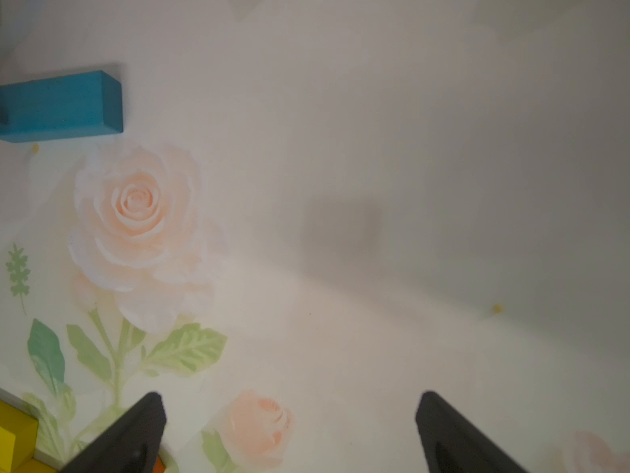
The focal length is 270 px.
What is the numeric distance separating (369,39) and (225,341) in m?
0.177

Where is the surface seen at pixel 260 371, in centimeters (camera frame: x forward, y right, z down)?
(16.0, -3.3, 7.6)

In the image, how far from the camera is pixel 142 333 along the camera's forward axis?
16.8 cm

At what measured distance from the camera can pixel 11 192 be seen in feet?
0.578

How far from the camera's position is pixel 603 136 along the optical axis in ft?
0.441

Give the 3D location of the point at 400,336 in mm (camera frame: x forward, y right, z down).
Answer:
(149, 45, 50)

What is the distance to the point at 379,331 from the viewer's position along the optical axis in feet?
0.493

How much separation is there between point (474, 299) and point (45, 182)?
27.8 centimetres

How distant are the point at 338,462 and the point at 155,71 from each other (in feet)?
0.804

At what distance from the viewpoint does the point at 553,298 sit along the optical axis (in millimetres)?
139

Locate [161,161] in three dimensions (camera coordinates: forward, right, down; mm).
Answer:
(161, -96, -43)

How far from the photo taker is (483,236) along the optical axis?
0.466 feet

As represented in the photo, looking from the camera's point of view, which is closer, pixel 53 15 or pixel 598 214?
pixel 598 214

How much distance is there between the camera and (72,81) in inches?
6.06

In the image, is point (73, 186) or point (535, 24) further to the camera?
point (73, 186)

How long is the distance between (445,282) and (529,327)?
4.3cm

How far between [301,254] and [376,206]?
0.155ft

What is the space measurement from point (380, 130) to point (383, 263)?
0.215ft

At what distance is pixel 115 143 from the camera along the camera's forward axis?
165mm

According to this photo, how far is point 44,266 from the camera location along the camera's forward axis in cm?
17.6

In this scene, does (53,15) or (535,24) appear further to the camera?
(53,15)
